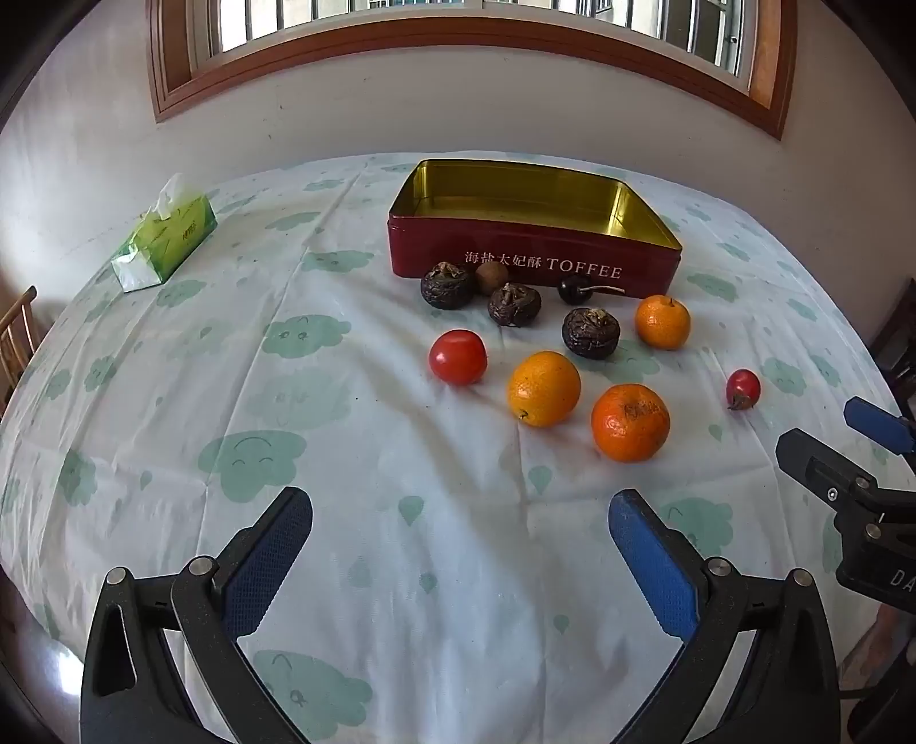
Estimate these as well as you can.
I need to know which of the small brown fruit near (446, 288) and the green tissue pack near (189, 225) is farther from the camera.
green tissue pack

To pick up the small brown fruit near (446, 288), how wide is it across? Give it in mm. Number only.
37

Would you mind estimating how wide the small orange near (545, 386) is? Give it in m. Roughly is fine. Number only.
0.04

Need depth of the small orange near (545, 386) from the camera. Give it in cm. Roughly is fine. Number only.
17

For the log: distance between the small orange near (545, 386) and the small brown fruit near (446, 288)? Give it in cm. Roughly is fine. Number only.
10

